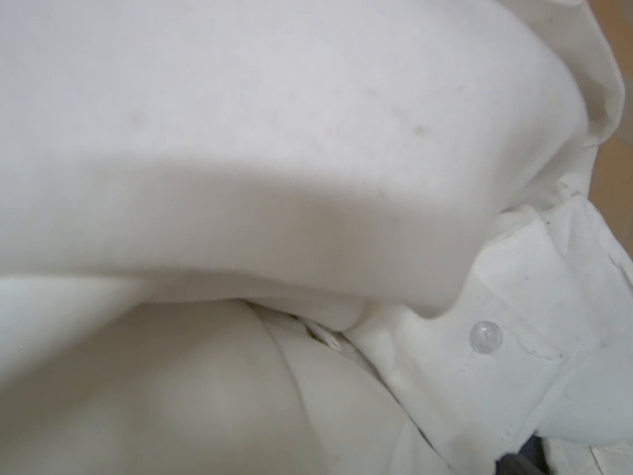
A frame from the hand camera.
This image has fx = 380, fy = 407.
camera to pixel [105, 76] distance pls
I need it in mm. 49 mm.
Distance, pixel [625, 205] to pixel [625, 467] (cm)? 21.1 cm.
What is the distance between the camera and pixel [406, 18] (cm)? 6.3 cm.
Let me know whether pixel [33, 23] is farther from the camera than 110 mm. Nope.
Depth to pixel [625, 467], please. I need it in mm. 196 mm.
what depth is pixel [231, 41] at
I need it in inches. 2.1 in.
